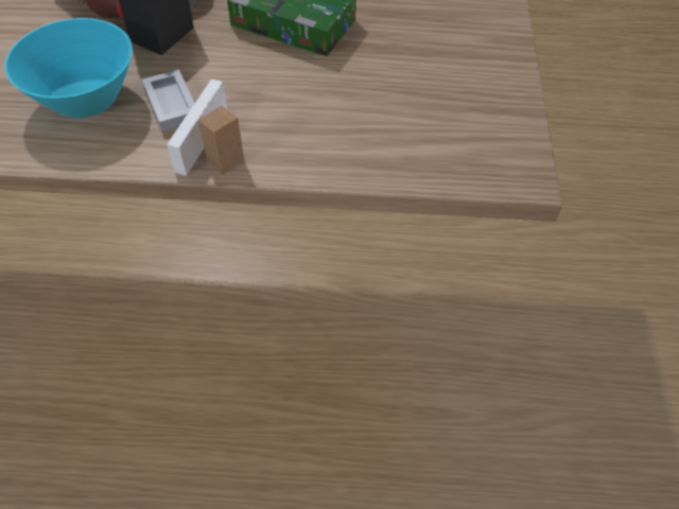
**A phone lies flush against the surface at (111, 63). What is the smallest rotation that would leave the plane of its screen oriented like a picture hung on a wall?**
31°

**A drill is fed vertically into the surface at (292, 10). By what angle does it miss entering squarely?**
0°

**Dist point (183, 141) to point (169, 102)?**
12 cm

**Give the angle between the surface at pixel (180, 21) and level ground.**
90°

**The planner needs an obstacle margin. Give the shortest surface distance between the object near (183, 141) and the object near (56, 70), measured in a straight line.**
9 cm

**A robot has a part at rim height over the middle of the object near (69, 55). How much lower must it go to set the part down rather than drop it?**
6 cm

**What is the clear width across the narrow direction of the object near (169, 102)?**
3 cm

